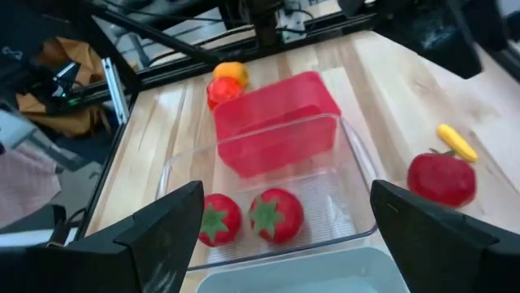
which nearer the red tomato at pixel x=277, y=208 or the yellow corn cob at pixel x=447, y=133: the red tomato
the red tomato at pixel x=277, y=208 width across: 6.1 cm
